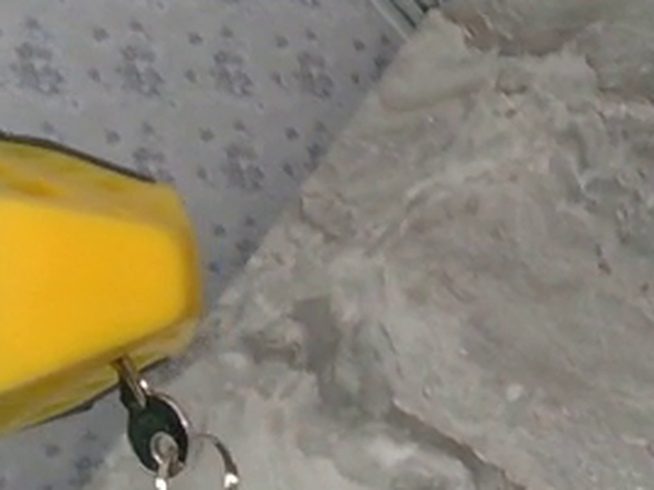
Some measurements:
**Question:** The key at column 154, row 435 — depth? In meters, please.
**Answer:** about 0.161 m

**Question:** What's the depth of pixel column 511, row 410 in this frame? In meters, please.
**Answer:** about 0.487 m

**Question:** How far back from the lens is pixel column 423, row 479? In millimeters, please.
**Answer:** about 502 mm

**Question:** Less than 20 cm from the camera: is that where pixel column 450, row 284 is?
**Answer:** no

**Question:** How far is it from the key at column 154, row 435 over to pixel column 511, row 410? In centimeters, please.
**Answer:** about 35.1 cm

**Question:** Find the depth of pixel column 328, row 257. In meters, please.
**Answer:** about 0.718 m

